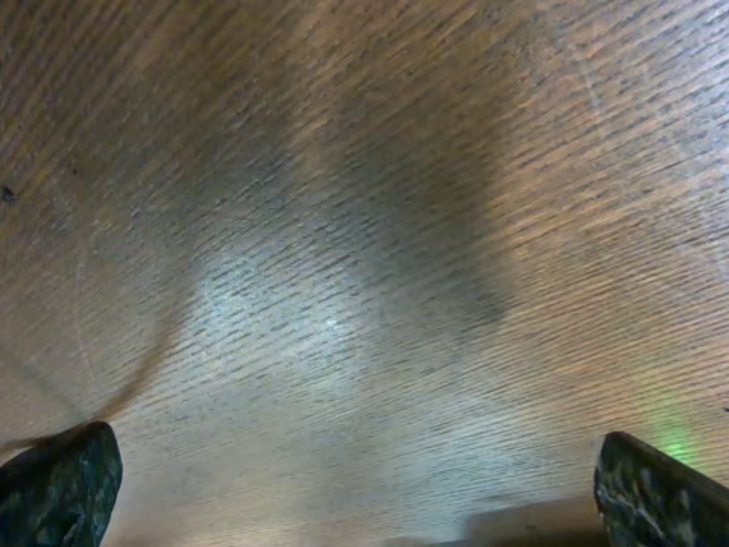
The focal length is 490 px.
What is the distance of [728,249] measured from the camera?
3.74 inches

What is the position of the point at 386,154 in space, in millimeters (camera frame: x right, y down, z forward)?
(4, -23, 96)

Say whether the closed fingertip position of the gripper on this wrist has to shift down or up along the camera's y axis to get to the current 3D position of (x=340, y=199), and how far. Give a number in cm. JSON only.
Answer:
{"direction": "up", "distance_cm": 5.0}

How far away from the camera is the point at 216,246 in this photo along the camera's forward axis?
122 mm

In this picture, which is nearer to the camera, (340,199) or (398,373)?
(340,199)

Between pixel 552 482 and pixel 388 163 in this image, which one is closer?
pixel 388 163

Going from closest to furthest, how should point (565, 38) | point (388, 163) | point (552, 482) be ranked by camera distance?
1. point (565, 38)
2. point (388, 163)
3. point (552, 482)

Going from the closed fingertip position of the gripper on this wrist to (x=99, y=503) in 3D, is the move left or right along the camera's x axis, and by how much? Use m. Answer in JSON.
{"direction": "left", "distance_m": 0.047}

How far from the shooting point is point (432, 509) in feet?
0.621

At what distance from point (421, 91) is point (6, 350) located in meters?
0.175

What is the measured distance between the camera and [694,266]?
99mm

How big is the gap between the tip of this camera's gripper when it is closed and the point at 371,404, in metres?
0.057

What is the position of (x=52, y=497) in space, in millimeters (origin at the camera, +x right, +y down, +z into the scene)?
(-48, 34, 74)

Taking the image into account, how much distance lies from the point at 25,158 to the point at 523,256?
11.7cm

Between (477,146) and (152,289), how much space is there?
96 mm

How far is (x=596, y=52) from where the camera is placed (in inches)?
3.05

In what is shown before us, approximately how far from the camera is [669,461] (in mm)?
79

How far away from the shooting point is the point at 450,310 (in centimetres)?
12.0

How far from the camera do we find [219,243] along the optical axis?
120mm

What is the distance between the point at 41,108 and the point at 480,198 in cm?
9.5

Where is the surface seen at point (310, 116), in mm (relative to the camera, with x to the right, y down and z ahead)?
(-10, -30, 94)

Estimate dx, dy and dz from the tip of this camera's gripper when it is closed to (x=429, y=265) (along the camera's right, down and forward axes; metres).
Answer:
(0.015, -0.037, 0.017)

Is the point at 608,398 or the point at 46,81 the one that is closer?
the point at 46,81

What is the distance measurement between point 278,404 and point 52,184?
9.2 cm

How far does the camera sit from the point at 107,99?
10.1cm

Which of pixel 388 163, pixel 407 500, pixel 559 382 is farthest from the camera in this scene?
pixel 407 500

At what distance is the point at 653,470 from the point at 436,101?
71 mm
